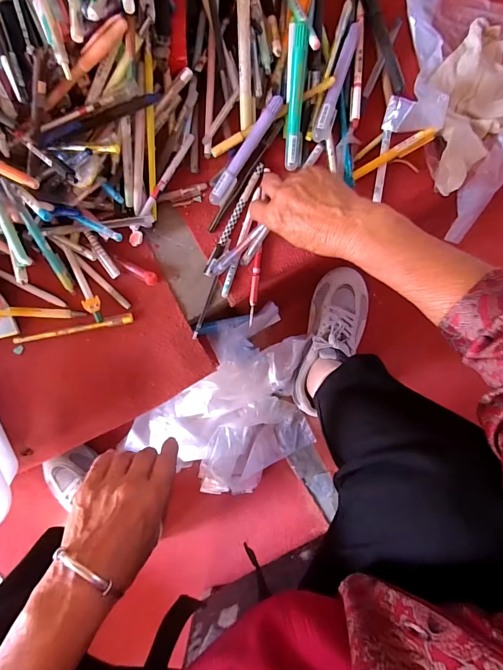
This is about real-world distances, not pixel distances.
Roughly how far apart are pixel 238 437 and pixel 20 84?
0.515 meters

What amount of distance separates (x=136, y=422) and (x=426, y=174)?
22.13 inches

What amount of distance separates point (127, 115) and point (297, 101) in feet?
0.577

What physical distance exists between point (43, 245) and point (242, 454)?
437 millimetres

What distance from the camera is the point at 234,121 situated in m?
0.406

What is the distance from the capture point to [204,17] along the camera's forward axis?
363mm

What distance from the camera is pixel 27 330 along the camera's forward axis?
1.418 ft

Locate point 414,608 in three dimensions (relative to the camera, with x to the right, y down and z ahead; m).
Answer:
(0.078, 0.131, 0.167)

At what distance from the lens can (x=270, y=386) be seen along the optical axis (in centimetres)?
57.0

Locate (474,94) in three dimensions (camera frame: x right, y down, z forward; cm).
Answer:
(25.7, -27.7, 40.9)

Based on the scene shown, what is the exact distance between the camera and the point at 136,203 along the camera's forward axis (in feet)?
1.323

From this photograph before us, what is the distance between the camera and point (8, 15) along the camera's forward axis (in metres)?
0.295

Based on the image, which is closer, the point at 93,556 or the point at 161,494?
the point at 93,556

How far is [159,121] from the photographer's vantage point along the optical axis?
0.381 metres

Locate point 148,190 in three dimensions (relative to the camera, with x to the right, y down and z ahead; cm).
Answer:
(-11.8, -16.4, 40.7)

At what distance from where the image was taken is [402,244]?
0.937 ft

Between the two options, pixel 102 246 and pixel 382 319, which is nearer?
pixel 102 246

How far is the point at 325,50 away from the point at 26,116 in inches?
12.49

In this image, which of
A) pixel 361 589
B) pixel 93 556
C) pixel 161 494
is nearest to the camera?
pixel 361 589

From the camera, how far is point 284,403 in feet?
1.978

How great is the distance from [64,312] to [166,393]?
0.535 feet

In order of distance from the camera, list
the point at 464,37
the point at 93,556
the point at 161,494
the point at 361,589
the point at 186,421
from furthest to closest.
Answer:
the point at 186,421, the point at 464,37, the point at 161,494, the point at 93,556, the point at 361,589

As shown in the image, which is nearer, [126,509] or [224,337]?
[126,509]
